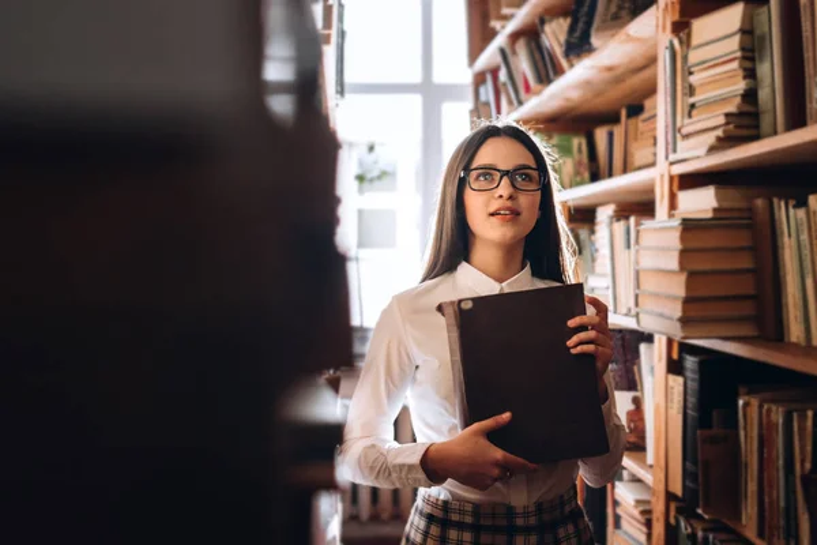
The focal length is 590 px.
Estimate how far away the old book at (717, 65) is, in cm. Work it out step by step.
Opposite edges: (687, 69), (755, 59)
Physical size ≈ 14.5 cm
Apparent size = √((755 - 687)² + (69 - 59)²) = 69 px
Depth = focal length · physical size / apparent size = 590 · 14.5 / 69 = 124.0 cm
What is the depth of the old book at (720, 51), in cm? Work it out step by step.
Opposite edges: (687, 56), (752, 39)
Physical size ≈ 14.5 cm
Apparent size = √((752 - 687)² + (56 - 39)²) = 67 px
Depth = focal length · physical size / apparent size = 590 · 14.5 / 67 = 127.7 cm
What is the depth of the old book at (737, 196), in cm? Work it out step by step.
Opposite edges: (676, 197), (796, 194)
Physical size ≈ 26.8 cm
Apparent size = √((796 - 676)² + (197 - 194)²) = 120 px
Depth = focal length · physical size / apparent size = 590 · 26.8 / 120 = 131.8 cm
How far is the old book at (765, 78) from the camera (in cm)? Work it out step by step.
Opposite edges: (760, 6), (768, 136)
Physical size ≈ 26.5 cm
Apparent size = √((768 - 760)² + (136 - 6)²) = 130 px
Depth = focal length · physical size / apparent size = 590 · 26.5 / 130 = 120.3 cm
